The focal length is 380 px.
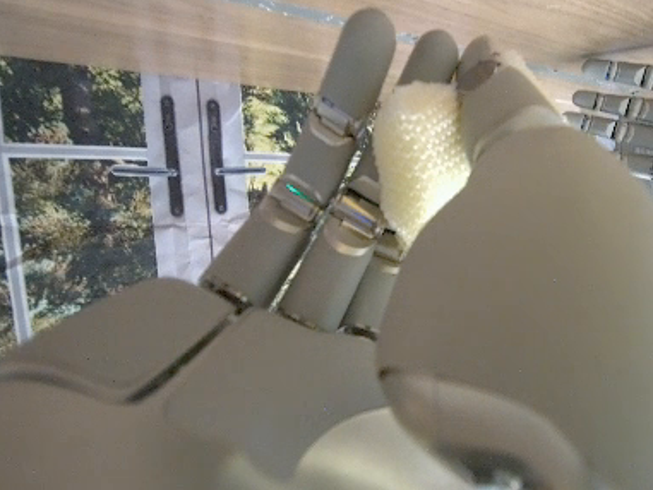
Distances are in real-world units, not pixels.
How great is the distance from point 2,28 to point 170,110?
0.149 m

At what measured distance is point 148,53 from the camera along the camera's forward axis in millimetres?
397

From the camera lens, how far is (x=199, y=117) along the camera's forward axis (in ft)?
1.619

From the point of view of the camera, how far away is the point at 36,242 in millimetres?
459

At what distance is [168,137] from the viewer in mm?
485

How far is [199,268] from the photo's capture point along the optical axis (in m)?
0.509

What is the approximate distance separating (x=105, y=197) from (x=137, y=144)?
62mm

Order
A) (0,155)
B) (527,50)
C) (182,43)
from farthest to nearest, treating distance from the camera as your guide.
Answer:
1. (0,155)
2. (182,43)
3. (527,50)

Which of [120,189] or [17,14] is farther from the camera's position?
[120,189]

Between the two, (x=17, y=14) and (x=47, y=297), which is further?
(x=47, y=297)

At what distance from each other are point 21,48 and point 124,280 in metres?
0.215

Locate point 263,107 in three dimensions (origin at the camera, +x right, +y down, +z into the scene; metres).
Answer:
(-0.074, -0.163, 0.519)

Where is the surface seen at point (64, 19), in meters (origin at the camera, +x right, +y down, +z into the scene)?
(-0.176, -0.146, 0.317)

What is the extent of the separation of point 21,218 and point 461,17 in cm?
44.8

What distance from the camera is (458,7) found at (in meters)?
0.229

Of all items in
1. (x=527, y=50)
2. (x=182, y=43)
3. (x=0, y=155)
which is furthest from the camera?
(x=0, y=155)

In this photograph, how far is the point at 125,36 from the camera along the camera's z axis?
13.70 inches

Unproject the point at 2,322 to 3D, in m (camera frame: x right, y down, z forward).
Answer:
(-0.304, 0.070, 0.459)

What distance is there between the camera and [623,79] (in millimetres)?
289

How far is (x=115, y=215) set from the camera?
478 millimetres

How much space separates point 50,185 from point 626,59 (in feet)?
1.880

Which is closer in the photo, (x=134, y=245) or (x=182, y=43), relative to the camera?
(x=182, y=43)

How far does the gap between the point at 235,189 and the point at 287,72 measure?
153 mm
